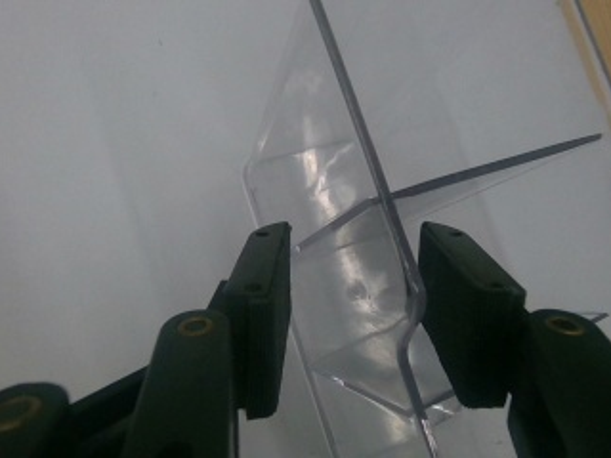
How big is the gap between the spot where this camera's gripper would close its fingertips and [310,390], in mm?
69

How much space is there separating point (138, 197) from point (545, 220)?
0.620ft

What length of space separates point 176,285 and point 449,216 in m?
0.12

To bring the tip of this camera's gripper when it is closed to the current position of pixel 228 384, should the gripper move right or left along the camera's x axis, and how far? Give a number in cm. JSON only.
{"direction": "left", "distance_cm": 2.0}

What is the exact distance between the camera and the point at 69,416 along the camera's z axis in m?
0.06

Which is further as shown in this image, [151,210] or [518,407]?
[151,210]

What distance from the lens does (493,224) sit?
7.71 inches

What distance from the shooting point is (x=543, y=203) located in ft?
0.68

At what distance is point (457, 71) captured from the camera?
20.8 centimetres

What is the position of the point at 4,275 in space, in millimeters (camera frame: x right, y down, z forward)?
(-99, 15, 137)

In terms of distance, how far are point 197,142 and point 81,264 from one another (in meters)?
0.06

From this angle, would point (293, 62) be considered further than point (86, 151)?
Yes

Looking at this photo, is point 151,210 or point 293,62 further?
point 293,62

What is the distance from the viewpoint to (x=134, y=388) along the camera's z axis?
2.61 inches

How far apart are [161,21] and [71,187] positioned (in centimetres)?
7.7

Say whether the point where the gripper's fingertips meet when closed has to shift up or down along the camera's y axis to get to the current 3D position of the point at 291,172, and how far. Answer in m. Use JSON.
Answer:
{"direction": "up", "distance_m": 0.032}

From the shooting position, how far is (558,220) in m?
0.21

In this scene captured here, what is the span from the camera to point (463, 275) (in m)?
0.08

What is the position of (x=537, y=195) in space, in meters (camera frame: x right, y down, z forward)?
(0.117, -0.017, 0.207)

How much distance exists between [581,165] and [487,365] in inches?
7.65

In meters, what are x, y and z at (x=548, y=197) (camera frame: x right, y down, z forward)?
(0.124, -0.016, 0.209)

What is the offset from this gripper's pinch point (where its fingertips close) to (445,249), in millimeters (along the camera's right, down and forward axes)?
(19, -4, -25)

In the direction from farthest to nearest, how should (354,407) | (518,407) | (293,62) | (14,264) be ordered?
1. (293,62)
2. (354,407)
3. (14,264)
4. (518,407)

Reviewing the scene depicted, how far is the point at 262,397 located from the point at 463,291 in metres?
0.04

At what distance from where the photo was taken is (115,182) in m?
0.15

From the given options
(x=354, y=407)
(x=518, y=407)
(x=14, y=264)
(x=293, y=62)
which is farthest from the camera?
(x=293, y=62)

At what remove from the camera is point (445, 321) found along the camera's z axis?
8.5 centimetres
